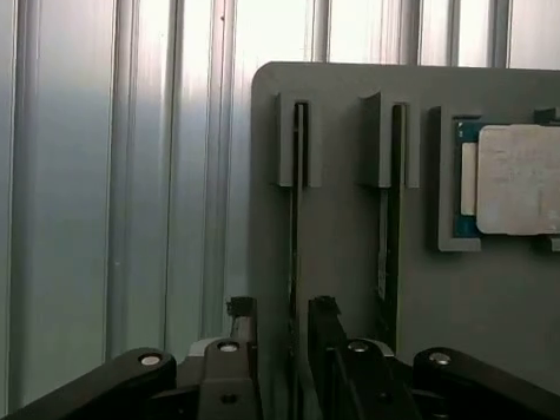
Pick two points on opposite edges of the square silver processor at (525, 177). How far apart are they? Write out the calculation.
Actual span ≈ 4.3 cm
Edges: (525, 125), (525, 235)
Span in pixels = 235 − 125 = 110 px
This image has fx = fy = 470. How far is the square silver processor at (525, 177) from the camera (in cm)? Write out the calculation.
Distance from the camera = focal length × actual span / span in pixels = 470 × 4.3 / 110 = 18.4 cm
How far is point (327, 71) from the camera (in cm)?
19.0
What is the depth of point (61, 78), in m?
0.189
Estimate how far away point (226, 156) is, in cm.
19.5
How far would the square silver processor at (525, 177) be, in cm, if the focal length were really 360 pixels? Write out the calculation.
Distance from the camera = focal length × actual span / span in pixels = 360 × 4.3 / 110 = 14.1 cm
